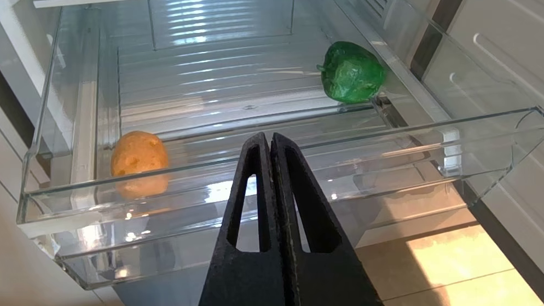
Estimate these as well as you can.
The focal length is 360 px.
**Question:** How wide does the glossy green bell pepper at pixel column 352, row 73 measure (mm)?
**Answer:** 87 mm

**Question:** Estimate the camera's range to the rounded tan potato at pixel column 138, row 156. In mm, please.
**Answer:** 362 mm

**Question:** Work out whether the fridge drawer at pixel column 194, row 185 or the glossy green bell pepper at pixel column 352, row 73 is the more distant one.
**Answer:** The glossy green bell pepper

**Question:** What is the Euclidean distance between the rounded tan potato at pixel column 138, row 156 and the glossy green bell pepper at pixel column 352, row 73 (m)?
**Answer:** 0.288 m

